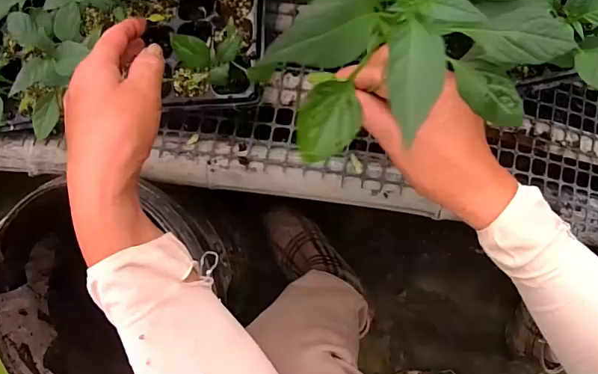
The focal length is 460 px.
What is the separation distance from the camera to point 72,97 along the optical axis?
26.5cm

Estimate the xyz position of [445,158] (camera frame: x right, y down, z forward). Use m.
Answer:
(0.093, -0.020, 0.286)

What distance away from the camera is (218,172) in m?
0.51

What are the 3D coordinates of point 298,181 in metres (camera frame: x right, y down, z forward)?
(0.000, -0.006, 0.500)

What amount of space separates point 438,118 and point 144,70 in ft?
0.64

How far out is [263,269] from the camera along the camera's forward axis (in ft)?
2.58

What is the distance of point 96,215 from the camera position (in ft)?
0.79

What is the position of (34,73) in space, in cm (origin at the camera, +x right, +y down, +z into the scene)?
(-21.6, -9.8, 32.2)

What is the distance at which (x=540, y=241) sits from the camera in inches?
10.98

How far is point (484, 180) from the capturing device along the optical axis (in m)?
0.29

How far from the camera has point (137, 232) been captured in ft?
0.84

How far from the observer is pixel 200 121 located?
1.691ft

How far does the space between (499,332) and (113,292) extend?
0.74 m

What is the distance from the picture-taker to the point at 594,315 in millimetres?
268
